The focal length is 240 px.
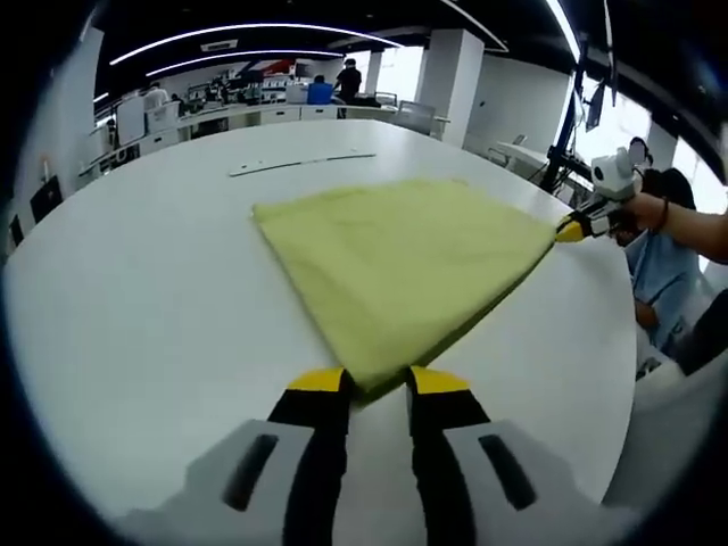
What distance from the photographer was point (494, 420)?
110 mm

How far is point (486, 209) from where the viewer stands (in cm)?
32.0

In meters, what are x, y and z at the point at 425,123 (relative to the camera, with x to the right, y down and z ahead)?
(0.604, -1.703, 2.429)

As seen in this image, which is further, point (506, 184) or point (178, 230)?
point (506, 184)

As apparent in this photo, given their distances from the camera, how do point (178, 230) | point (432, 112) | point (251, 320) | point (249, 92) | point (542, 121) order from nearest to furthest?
1. point (251, 320)
2. point (178, 230)
3. point (432, 112)
4. point (542, 121)
5. point (249, 92)

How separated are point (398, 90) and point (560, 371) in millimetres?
6131

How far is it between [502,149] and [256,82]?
513.1cm

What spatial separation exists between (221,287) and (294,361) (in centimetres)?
8.8

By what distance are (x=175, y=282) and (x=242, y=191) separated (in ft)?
0.575

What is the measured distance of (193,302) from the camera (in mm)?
144

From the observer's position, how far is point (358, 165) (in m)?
0.403

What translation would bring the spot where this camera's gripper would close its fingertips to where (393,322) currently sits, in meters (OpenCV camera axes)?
(0.014, -0.015, 0.027)

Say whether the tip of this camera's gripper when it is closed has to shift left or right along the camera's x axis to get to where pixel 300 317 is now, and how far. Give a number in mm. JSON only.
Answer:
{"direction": "left", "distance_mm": 47}

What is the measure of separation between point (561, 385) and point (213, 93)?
6.269 metres

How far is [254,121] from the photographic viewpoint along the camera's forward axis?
185.6 cm

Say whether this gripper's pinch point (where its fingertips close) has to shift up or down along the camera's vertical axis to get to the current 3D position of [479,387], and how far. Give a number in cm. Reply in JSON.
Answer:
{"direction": "down", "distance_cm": 2.5}

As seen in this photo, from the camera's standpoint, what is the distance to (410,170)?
421 millimetres

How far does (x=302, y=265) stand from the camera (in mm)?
183

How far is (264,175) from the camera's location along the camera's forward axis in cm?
32.9

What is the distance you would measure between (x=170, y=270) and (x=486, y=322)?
277 mm

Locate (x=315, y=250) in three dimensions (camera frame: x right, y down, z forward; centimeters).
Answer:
(-5.0, -1.4, 19.7)

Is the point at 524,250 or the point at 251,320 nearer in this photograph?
the point at 251,320

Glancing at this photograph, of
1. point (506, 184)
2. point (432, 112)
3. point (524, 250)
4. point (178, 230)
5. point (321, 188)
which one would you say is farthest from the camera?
point (432, 112)

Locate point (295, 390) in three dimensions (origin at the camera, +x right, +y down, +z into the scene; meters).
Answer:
(-0.034, 0.052, 0.088)

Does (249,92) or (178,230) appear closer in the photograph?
(178,230)

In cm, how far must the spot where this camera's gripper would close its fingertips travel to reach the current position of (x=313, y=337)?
4.2

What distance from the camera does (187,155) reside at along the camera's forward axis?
0.433 meters
